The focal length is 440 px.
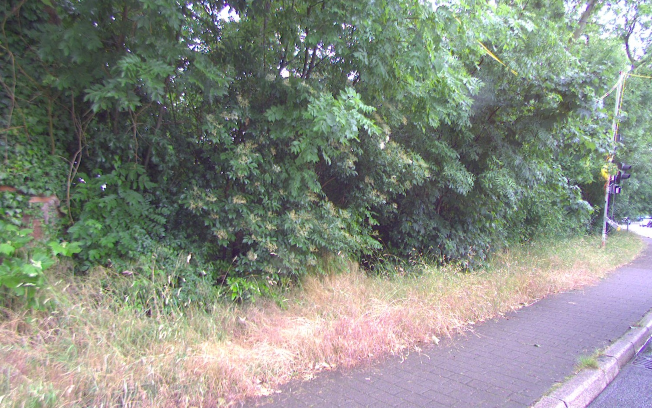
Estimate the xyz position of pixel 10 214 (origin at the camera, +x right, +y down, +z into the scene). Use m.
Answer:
(-2.77, 0.09, 3.65)

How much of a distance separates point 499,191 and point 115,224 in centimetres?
558

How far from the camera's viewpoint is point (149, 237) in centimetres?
472

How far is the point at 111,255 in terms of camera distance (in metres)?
4.17

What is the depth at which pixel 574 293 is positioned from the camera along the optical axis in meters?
7.98

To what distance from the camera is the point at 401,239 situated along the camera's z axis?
27.8ft

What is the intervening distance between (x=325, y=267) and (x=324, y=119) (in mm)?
3003

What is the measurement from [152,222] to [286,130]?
1.66 m

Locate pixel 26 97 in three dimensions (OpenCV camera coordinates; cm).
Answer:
(-270, -92, 377)

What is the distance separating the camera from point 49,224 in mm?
3912

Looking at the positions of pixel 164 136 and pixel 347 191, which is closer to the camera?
pixel 164 136

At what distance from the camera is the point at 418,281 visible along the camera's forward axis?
671 centimetres

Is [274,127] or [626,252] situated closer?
[274,127]

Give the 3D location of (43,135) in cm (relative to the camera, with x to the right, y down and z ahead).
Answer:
(-263, -62, 390)

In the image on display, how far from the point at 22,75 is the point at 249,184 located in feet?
7.58

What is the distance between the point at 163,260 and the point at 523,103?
20.3 feet

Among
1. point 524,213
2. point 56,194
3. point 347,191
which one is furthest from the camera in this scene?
point 524,213

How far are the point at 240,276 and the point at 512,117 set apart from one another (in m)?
6.17

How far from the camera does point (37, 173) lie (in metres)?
3.79

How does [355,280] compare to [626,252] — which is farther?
[626,252]

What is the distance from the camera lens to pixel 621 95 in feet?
55.2

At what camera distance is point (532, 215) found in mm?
12391

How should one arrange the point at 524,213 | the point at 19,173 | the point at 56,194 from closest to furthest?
the point at 19,173 < the point at 56,194 < the point at 524,213
